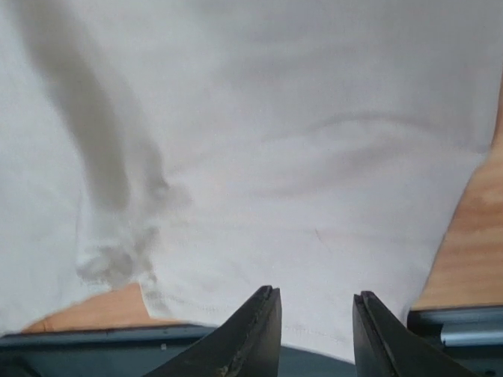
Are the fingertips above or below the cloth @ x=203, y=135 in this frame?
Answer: below
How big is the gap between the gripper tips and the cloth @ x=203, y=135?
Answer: 4.8 in
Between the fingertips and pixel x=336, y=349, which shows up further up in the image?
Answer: the fingertips
